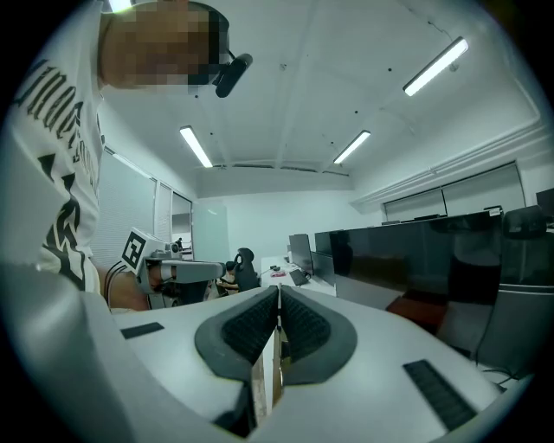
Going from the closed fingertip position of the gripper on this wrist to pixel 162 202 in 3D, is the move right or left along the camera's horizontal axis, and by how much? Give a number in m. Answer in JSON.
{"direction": "left", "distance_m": 2.171}

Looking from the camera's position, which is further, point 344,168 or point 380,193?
point 344,168

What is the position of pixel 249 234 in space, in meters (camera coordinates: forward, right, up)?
(3.480, -0.784, -0.347)

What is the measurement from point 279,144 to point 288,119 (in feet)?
3.357

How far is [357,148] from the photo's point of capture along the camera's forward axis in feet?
10.349

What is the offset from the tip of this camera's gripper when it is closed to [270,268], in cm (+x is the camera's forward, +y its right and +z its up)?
(163.6, -10.6, -60.2)

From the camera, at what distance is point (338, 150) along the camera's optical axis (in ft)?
10.902

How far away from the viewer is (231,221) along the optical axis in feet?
11.332

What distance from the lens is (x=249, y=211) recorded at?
3575 millimetres

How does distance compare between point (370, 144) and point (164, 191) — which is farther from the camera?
point (370, 144)

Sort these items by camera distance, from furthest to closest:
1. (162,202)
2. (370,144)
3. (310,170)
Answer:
(310,170) > (370,144) > (162,202)

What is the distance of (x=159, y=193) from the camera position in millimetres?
1887

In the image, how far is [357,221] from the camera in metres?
4.048

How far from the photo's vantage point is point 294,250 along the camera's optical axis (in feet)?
5.127

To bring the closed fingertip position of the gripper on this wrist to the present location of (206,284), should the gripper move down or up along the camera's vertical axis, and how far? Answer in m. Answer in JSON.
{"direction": "down", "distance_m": 0.064}

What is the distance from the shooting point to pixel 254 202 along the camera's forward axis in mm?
3645

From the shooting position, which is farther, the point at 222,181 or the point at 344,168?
the point at 344,168

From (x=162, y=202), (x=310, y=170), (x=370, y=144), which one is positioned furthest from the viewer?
(x=310, y=170)

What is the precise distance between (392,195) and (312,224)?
2.436 m

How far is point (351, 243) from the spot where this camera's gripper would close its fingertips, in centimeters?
48.7

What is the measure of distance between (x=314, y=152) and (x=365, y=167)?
5.815ft

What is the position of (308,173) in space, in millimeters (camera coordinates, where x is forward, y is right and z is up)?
(4113, 987, 1580)

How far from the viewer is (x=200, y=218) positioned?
3286 mm

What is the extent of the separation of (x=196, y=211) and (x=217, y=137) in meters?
2.022

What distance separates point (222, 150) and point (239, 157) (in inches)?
27.95

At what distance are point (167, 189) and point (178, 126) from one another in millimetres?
1419

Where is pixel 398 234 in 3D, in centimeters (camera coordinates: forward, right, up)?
(29.0, 33.5, -3.6)
